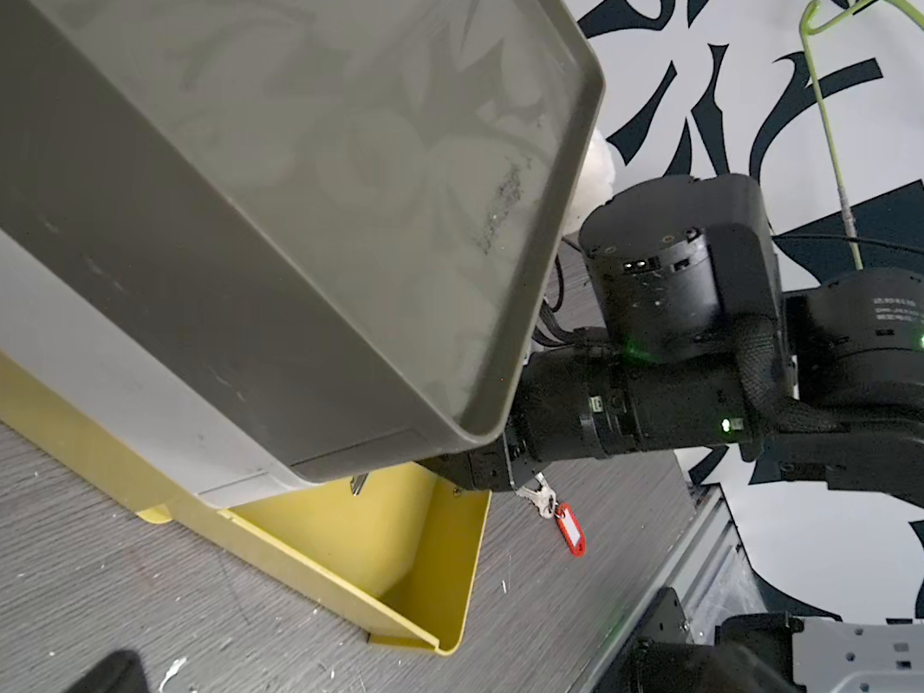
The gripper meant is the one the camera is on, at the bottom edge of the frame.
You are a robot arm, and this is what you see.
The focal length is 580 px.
Determine if the end effector, advanced 43 cm along its pointing direction, would still be short of the red tag. Reply YES or NO.
NO.

what sideways move puts the gripper in line with the red tag? Roughly is fine. Use a full sentence.
The side-to-side move that centers the gripper on the red tag is 13 cm to the right.

